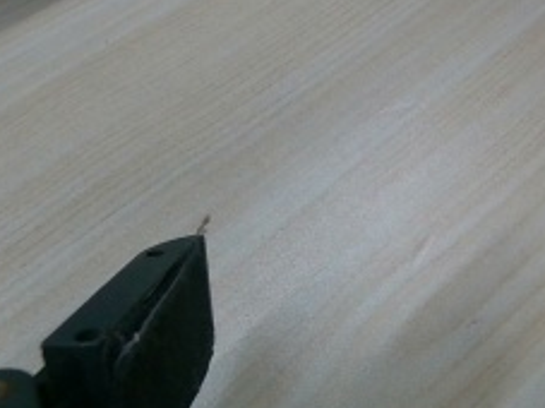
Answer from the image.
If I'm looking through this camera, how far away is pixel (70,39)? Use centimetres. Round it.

17 cm.

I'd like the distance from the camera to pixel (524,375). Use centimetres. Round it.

11 cm.

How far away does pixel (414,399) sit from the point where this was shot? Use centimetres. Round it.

11 cm.

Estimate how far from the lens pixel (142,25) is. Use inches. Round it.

7 in.

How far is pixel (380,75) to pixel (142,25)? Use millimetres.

76 mm.

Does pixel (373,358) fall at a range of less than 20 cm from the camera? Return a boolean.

True

